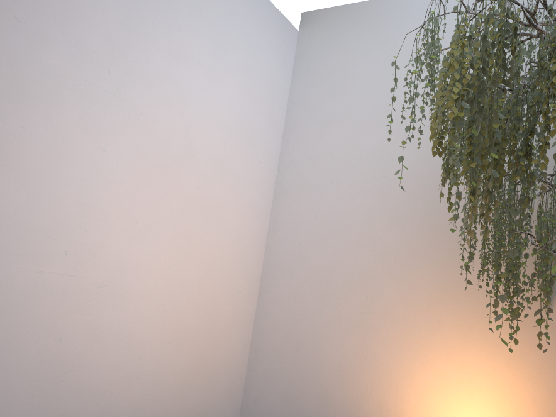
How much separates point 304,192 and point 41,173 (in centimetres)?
158

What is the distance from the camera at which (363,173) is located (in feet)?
11.5

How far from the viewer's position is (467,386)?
2.69 meters

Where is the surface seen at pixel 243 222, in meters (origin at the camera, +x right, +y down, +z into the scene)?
(-0.21, 0.10, 3.60)

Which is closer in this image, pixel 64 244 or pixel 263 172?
pixel 64 244

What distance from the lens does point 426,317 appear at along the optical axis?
9.68ft

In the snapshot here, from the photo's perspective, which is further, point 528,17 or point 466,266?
point 466,266

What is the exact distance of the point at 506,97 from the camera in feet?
6.71

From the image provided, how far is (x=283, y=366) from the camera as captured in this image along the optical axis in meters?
3.41

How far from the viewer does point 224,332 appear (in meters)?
3.42

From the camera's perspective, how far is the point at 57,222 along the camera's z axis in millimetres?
2651

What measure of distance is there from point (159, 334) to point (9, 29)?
1510 millimetres

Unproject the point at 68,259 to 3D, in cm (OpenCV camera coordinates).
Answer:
(-87, 23, 268)

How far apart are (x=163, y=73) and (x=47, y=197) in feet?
3.03

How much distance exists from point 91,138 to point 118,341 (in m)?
0.97

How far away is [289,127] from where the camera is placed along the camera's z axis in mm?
3966

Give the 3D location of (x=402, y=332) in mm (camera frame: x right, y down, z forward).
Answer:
(718, 725, 3010)

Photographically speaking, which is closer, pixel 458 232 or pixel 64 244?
pixel 64 244

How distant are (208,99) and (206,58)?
0.77 ft

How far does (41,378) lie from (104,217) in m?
0.74

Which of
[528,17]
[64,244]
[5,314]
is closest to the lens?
[528,17]

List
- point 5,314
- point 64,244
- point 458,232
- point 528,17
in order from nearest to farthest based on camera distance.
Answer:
point 528,17
point 5,314
point 64,244
point 458,232

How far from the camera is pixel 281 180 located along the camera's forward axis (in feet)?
12.7
